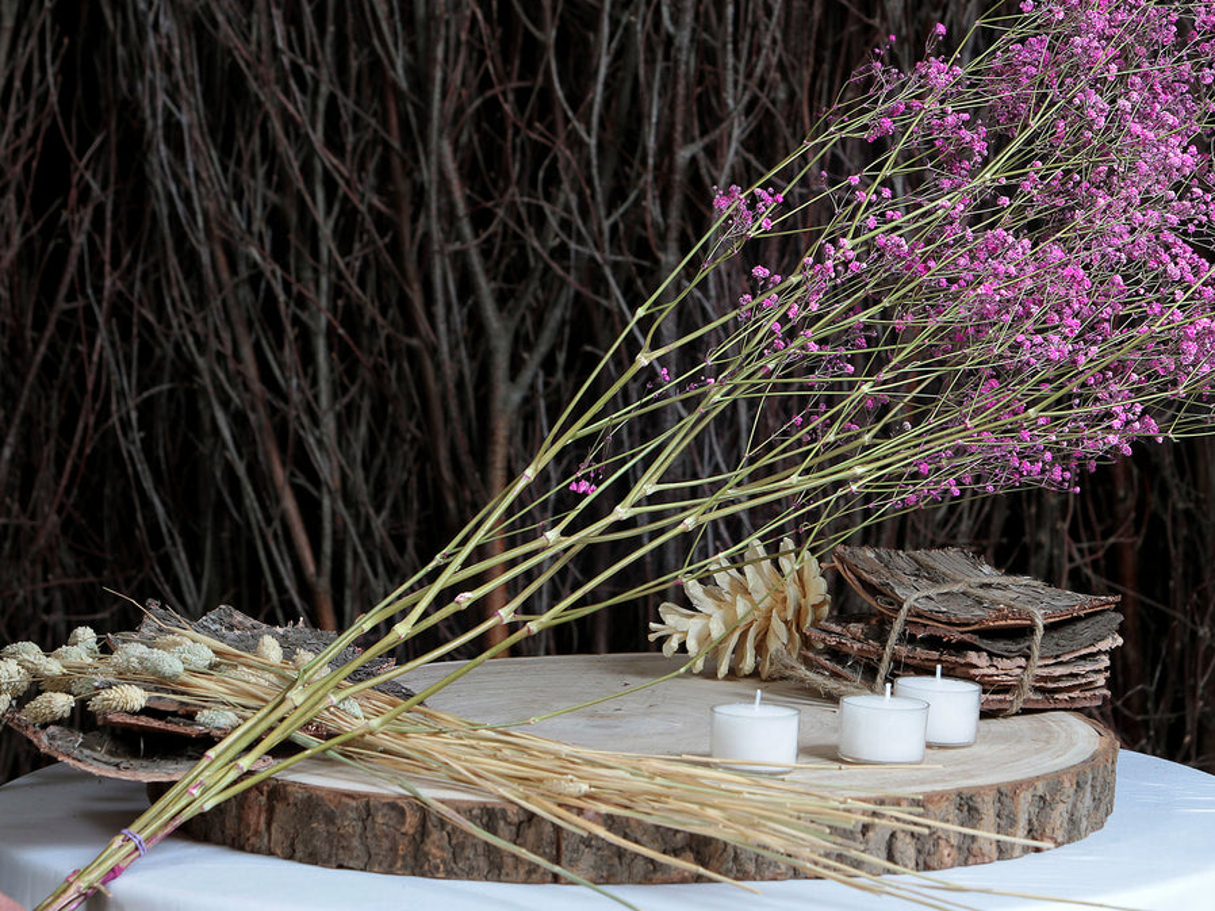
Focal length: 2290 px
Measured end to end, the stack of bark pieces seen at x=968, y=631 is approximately 15 cm.
